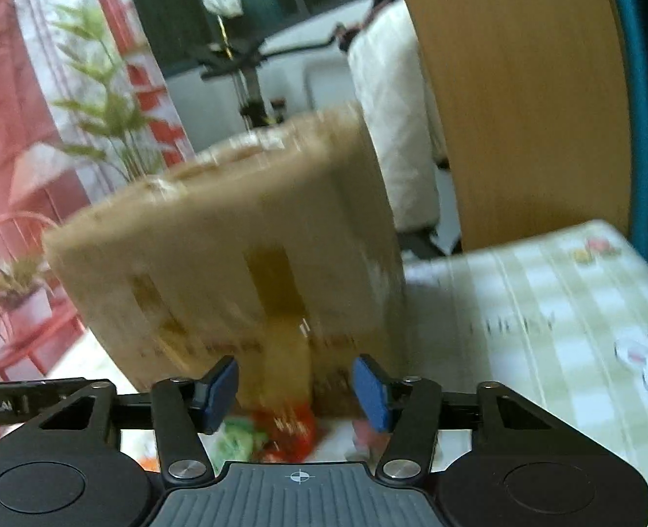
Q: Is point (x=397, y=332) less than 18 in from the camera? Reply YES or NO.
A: YES
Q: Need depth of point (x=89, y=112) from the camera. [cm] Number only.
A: 84.5
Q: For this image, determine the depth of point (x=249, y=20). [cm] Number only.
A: 142.2
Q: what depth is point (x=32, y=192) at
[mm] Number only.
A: 762
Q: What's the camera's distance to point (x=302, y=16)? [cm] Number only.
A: 126.9
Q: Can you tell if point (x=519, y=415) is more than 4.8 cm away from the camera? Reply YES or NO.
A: YES
